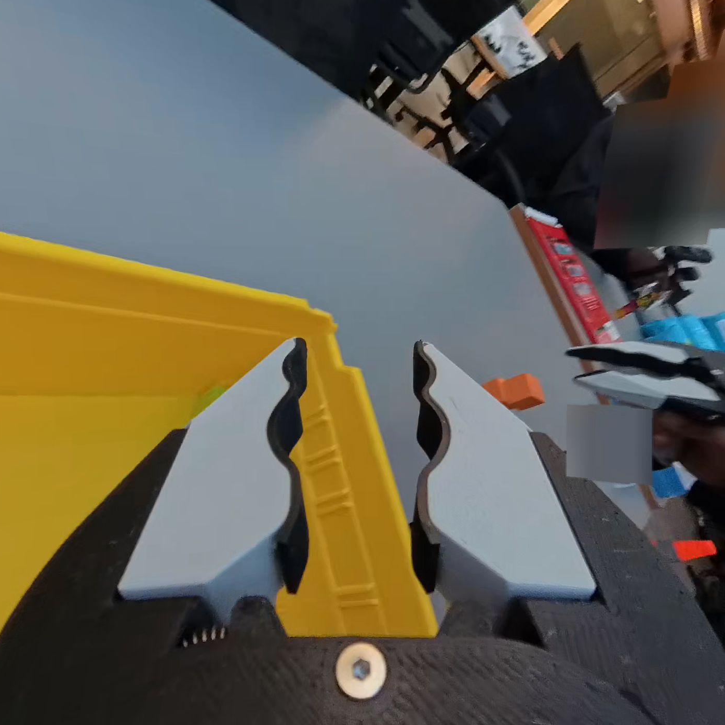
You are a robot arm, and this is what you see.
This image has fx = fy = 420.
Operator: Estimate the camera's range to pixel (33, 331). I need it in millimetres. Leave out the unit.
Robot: 166
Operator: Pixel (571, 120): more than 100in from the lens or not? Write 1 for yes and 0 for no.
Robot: 0
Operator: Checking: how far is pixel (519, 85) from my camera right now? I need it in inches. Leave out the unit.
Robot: 104.9
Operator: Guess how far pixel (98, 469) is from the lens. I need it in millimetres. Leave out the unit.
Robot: 207
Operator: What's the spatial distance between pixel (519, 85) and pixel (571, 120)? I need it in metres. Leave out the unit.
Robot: 1.502
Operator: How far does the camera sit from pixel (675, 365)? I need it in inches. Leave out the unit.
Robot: 14.0
